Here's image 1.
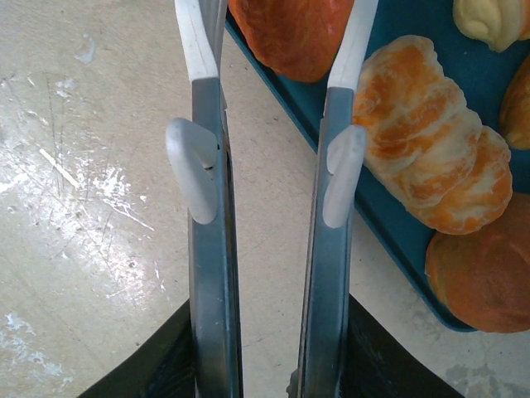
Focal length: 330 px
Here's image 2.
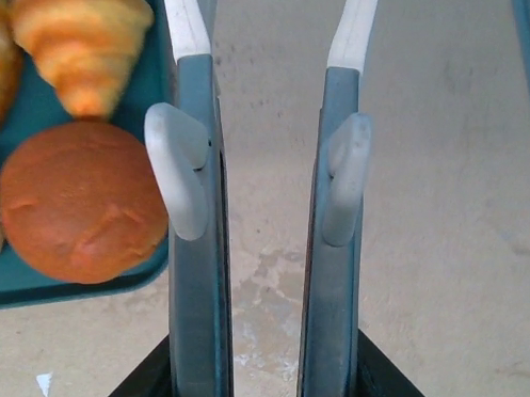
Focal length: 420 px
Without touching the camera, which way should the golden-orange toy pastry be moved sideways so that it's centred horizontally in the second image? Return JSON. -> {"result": "right"}
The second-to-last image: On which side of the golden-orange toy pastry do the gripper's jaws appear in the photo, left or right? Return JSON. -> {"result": "left"}
